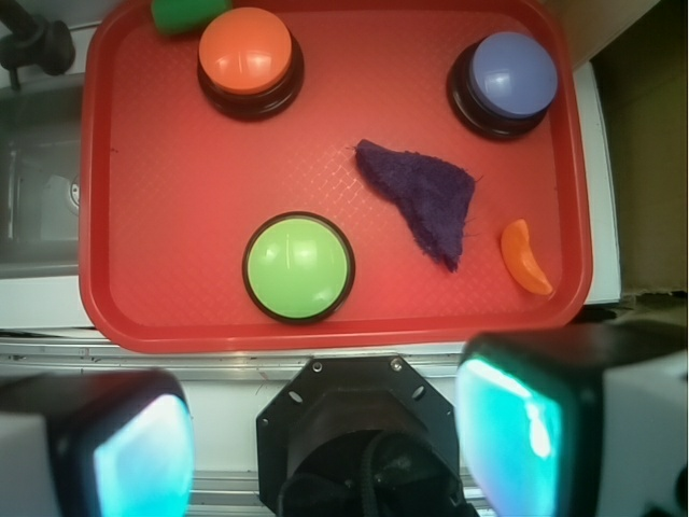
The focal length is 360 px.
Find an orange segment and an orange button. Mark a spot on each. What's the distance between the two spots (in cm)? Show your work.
Orange segment: at (526, 259), depth ≈ 27.5 cm
Orange button: at (244, 51), depth ≈ 25.5 cm
Offset in the image plane ≈ 26.7 cm
Depth offset = 27.5 − 25.5 = 2.0 cm
Distance = √(offset in the image plane² + depth offset²) = √(26.7² + 2.0²) = 26.8 cm
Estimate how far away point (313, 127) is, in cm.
29.1
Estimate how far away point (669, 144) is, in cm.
24.9
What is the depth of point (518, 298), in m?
0.293
